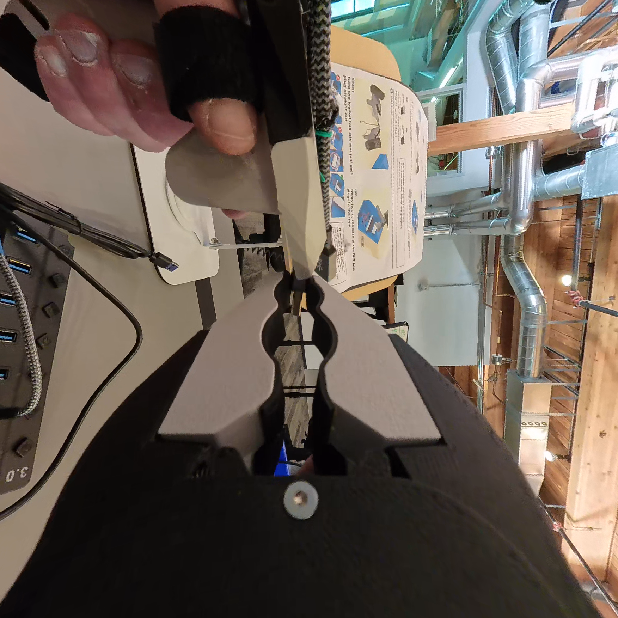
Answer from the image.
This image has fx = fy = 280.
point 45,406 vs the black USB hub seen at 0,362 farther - point 45,406
